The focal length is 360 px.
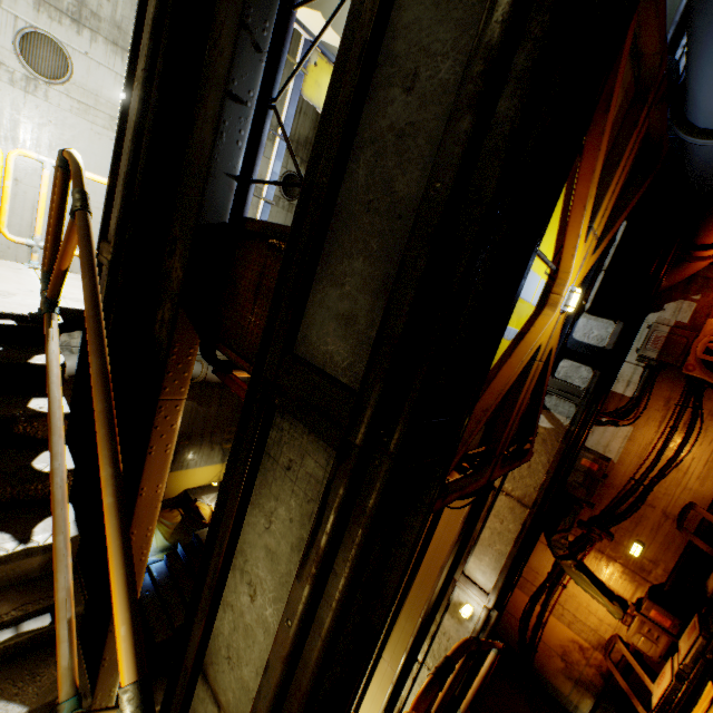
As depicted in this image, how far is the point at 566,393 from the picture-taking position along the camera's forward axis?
14.0 ft

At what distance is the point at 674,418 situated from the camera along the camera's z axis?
5551 mm

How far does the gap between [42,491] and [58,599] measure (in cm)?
80

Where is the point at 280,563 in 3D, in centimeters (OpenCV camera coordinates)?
(-30, 81, 140)

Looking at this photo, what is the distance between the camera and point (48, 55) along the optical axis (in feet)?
21.5

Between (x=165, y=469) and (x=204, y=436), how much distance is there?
9.21 meters

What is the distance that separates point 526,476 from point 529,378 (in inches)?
93.2

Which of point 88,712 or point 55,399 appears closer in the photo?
point 88,712

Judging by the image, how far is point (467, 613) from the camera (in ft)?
15.7

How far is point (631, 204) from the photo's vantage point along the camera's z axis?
3047mm

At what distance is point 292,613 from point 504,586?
456cm

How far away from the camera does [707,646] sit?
157 inches

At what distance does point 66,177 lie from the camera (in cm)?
272

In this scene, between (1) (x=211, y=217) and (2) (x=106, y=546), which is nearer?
(1) (x=211, y=217)

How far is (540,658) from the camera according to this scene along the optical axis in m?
6.59

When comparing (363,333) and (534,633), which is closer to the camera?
(363,333)

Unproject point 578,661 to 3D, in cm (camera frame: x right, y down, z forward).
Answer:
(387, 531, 621)

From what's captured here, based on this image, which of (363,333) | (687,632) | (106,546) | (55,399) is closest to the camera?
(363,333)

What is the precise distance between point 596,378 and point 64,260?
513 cm

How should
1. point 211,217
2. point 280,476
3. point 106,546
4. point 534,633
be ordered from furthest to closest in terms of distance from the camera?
point 534,633 > point 106,546 > point 211,217 > point 280,476

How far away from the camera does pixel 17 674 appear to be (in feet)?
6.27

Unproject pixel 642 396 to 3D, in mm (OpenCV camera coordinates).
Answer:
(4631, 641, 5777)

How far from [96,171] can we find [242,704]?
9655mm
